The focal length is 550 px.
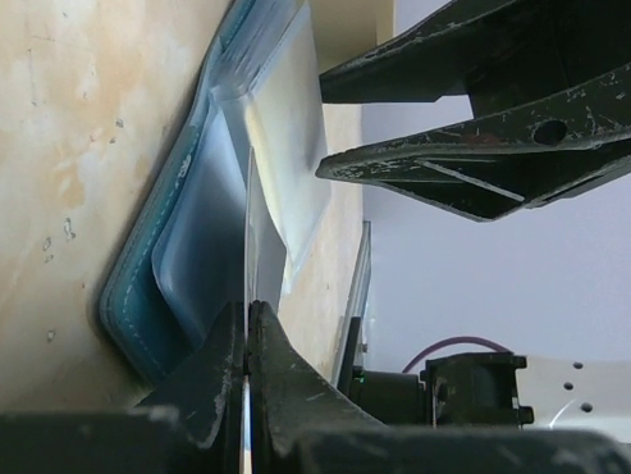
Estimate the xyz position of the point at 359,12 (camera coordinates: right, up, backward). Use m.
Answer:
(0.016, 0.089, -0.222)

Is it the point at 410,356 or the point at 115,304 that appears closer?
the point at 115,304

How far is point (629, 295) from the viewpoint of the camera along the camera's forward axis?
2.554ft

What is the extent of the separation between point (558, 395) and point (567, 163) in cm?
31.0

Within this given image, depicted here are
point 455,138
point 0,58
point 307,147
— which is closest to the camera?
point 0,58

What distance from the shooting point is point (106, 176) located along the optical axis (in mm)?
108

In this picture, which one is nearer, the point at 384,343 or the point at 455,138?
the point at 455,138

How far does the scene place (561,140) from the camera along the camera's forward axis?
179 millimetres

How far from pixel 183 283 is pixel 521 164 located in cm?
14.4

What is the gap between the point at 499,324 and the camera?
831 millimetres

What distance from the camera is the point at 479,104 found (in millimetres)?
248

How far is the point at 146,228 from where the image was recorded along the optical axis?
118mm

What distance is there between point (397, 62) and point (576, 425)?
356 mm

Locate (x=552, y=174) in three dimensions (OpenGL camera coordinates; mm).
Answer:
(83, 22, -207)

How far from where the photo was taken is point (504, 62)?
22.7 cm

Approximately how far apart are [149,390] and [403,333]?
765mm

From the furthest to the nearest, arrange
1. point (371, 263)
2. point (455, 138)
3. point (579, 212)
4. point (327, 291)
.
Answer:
point (371, 263) > point (579, 212) > point (327, 291) > point (455, 138)

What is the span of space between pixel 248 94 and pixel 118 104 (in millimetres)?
50

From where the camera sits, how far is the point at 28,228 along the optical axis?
8.5cm

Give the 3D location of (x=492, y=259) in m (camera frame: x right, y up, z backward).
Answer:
(0.238, -0.031, -0.791)

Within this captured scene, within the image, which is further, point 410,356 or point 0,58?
point 410,356

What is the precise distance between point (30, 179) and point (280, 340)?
0.056m

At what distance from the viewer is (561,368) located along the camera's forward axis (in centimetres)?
46.7
